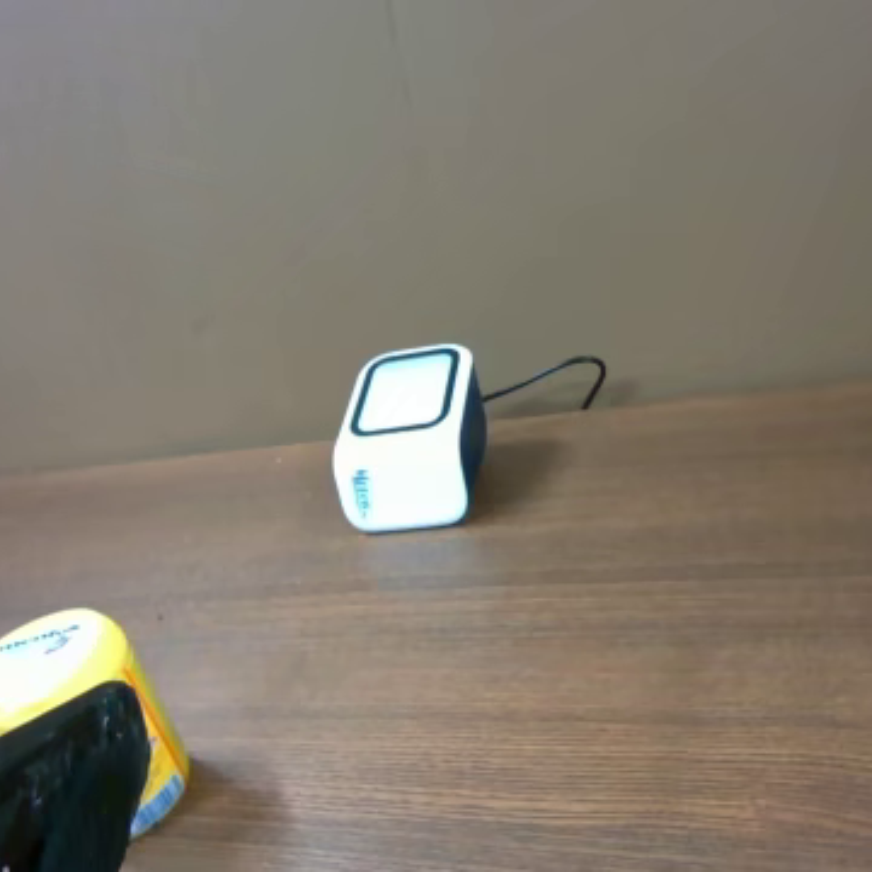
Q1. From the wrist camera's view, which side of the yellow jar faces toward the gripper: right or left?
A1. right

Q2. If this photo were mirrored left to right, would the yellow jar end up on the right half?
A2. yes

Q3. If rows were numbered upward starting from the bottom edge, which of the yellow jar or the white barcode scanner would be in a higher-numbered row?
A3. the white barcode scanner

